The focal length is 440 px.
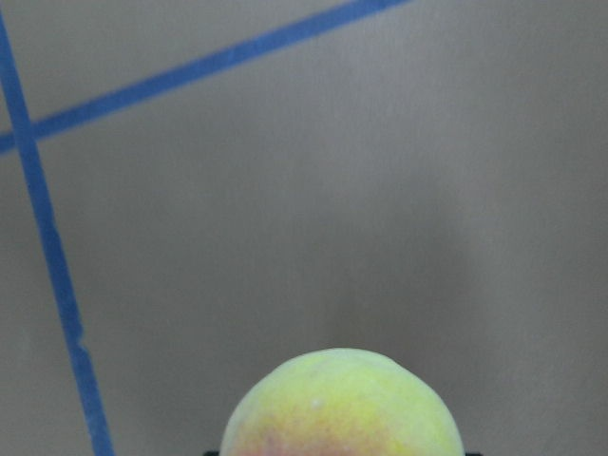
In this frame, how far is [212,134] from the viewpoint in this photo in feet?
0.812

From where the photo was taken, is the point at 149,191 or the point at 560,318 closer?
the point at 560,318

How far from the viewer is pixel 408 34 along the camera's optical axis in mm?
241

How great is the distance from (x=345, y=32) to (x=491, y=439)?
0.228 meters

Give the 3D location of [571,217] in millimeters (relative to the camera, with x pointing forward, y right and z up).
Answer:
(225, 137, 5)

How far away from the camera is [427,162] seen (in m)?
0.234

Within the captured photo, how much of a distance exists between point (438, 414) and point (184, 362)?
0.142m

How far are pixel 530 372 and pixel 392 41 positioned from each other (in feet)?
0.619

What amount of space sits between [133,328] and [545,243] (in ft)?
0.735

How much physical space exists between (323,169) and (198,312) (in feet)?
0.340

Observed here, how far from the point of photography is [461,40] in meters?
0.238

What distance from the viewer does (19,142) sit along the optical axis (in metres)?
0.258

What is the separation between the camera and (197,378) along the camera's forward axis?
0.236 meters

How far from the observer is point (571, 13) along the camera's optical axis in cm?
23.3

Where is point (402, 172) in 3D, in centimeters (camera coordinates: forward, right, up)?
(23.5, 5.3, 2.9)

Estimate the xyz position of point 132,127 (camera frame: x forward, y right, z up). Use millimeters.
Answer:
(253, -99, 57)

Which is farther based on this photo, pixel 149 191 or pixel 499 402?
pixel 149 191

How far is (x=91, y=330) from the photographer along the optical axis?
0.243m

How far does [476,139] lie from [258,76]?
0.124m

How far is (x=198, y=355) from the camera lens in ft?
0.778
